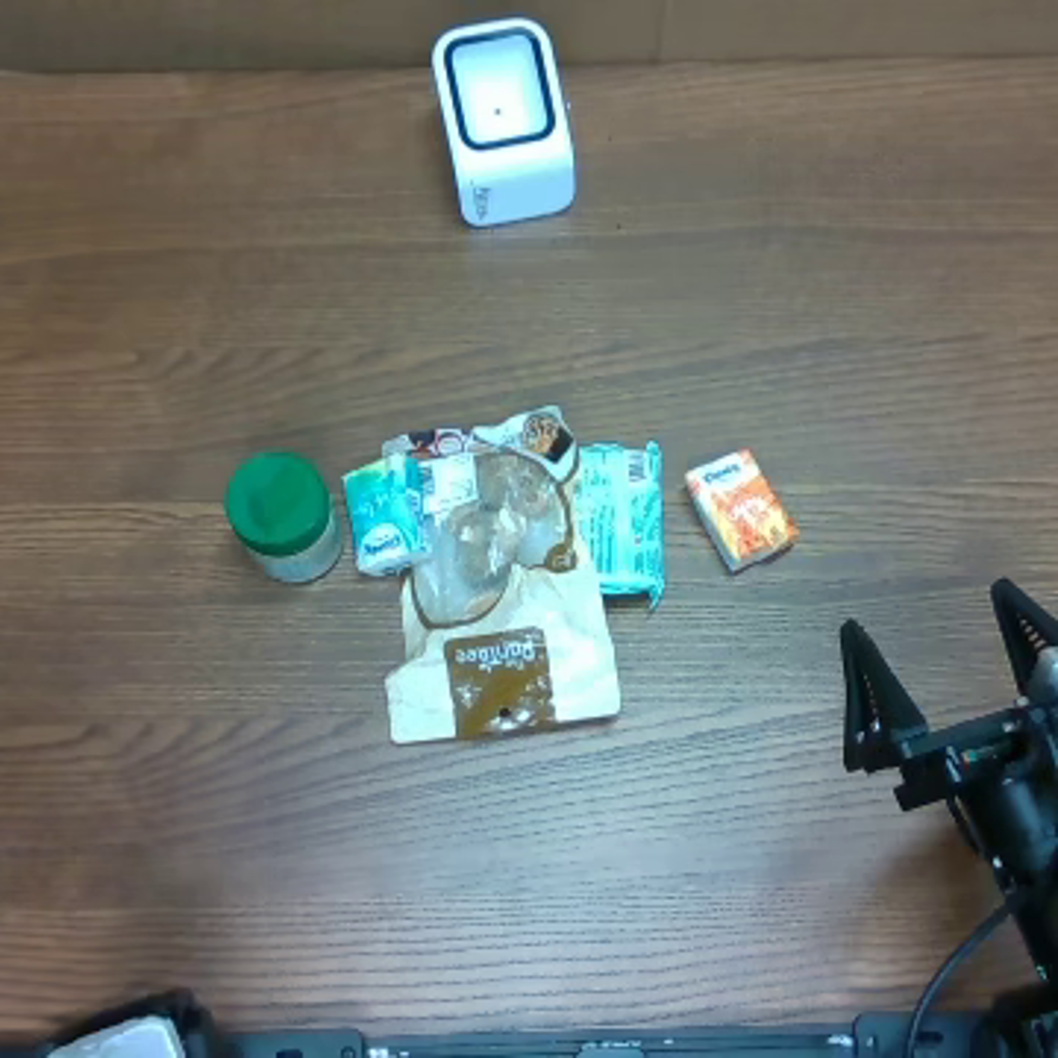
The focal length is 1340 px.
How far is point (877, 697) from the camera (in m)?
0.69
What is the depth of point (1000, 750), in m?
0.68
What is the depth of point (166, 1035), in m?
0.66
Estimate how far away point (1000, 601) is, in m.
0.76
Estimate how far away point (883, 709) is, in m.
0.69
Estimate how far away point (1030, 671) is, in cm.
75.8
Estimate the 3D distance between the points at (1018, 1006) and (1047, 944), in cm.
5.8
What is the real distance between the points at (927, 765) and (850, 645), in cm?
8.0
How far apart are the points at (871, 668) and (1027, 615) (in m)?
0.10
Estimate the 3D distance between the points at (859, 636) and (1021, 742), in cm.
9.8
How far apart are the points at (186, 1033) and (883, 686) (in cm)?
40.2
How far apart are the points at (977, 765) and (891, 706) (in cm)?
5.0
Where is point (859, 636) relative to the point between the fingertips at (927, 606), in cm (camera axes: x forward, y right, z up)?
-2.6, -4.4, -1.4
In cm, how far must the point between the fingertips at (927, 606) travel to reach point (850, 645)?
5.3
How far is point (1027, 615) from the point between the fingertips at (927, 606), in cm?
5.4
